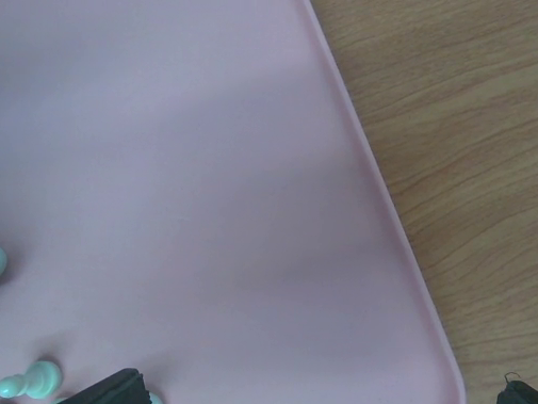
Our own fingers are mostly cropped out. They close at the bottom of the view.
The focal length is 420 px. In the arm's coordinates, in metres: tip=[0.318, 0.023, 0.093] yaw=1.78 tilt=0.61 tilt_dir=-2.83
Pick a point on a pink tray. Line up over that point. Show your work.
Pink tray: at (185, 205)
Spot straight below the gripper: (339, 364)
Gap right in the image ~ -0.070 m
Gap up in the image ~ 0.069 m
Image right, in the arm's axes = (cos(yaw), sin(yaw)) = (cos(1.78), sin(1.78)) = (-0.208, 0.978)
Image up, in the arm's axes = (-sin(yaw), cos(yaw)) = (-0.978, -0.208)
Move = gap right * image right + gap up * image up = -0.070 * (-0.208, 0.978) + 0.069 * (-0.978, -0.208) = (-0.053, -0.083) m
New position = tip + move = (0.318, 0.023) + (-0.053, -0.083) = (0.265, -0.060) m
Length of the move = sqrt((-0.053)**2 + (-0.083)**2) = 0.098 m
Lined up before the move (within 0.02 m)? 0.098 >= 0.02, so no
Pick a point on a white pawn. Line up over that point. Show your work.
White pawn: at (41, 378)
Spot straight below the gripper: (339, 364)
Gap right in the image ~ -0.129 m
Gap up in the image ~ -0.008 m
Image right, in the arm's axes = (cos(yaw), sin(yaw)) = (cos(1.78), sin(1.78)) = (-0.208, 0.978)
Image up, in the arm's axes = (-sin(yaw), cos(yaw)) = (-0.978, -0.208)
Move = gap right * image right + gap up * image up = -0.129 * (-0.208, 0.978) + (-0.008) * (-0.978, -0.208) = (0.035, -0.124) m
New position = tip + move = (0.318, 0.023) + (0.035, -0.124) = (0.353, -0.101) m
Length of the move = sqrt(0.035**2 + (-0.124)**2) = 0.129 m
Lined up before the move (within 0.02 m)? 0.129 >= 0.02, so no
